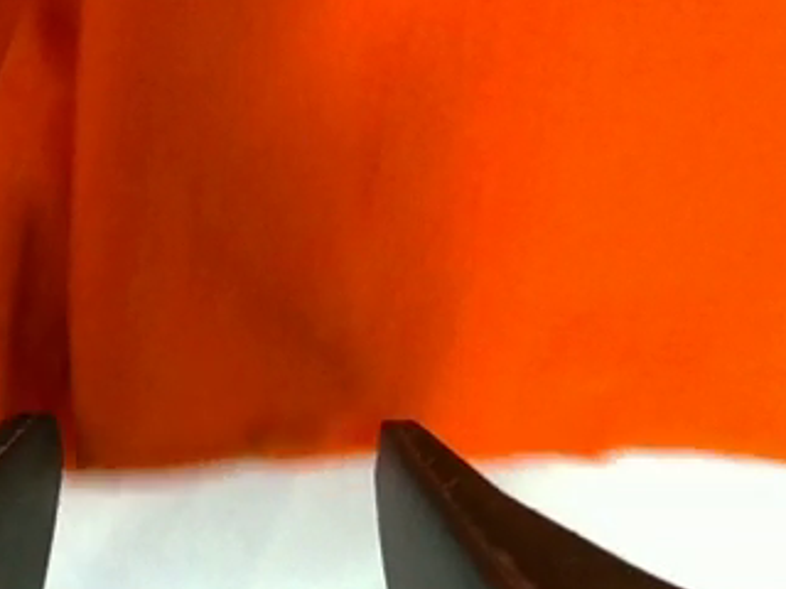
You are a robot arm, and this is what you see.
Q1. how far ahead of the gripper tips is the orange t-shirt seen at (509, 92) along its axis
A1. Approximately 4.0 centimetres

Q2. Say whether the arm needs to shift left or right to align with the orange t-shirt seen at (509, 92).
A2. Right

